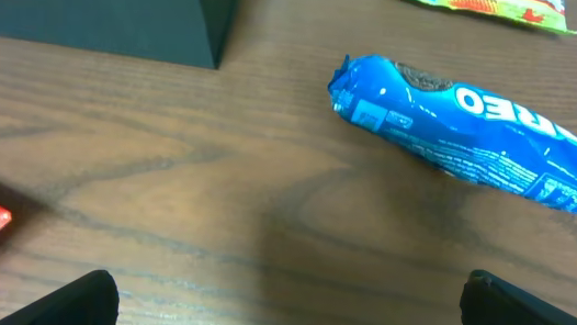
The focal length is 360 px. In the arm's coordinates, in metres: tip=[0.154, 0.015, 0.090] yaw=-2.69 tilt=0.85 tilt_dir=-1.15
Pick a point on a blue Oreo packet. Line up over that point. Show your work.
Blue Oreo packet: pixel (464, 127)
Where the gripper would land: (280, 312)
Offset right in the picture ≈ 0.098 m
Offset up in the picture ≈ 0.092 m
Picture right, in the arm's axes = (cos(yaw), sin(yaw)) = (cos(-2.69), sin(-2.69)) = (-0.900, -0.436)
Picture up, in the arm's axes = (-sin(yaw), cos(yaw)) = (0.436, -0.900)
Move = offset right * picture right + offset up * picture up = 0.098 * (-0.900, -0.436) + 0.092 * (0.436, -0.900) = (-0.048, -0.126) m
Goal = tip + move = (0.154, 0.015) + (-0.048, -0.126) = (0.106, -0.111) m
Distance to move = sqrt((-0.048)^2 + (-0.126)^2) = 0.135 m
Lined up to begin with (within 0.02 m)? 0.135 >= 0.02, so no
